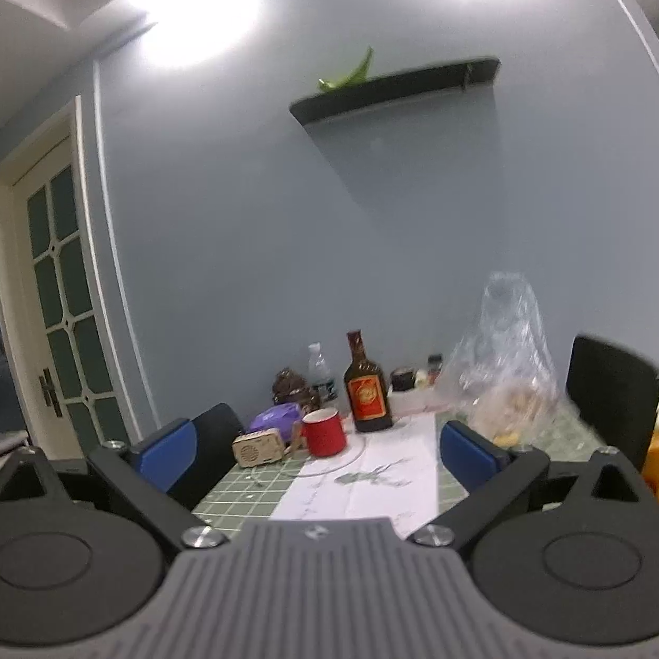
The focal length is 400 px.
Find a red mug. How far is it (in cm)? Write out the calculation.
Pixel: (323, 432)
Endpoints: (306, 438), (342, 427)
Size in pixels = sqrt((342 - 306)^2 + (438 - 427)^2) = 38 px
True size: about 8.4 cm
Depth = focal length * true size / size in pixels = 400 * 8.4 / 38 = 88.4 cm
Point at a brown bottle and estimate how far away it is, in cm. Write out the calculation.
Pixel: (364, 379)
Endpoints: (352, 332), (377, 430)
Size in pixels = sqrt((377 - 352)^2 + (430 - 332)^2) = 101 px
True size: about 25.1 cm
Depth = focal length * true size / size in pixels = 400 * 25.1 / 101 = 99.4 cm
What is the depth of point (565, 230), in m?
0.923
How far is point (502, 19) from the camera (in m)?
0.848
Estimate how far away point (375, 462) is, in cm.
77.7
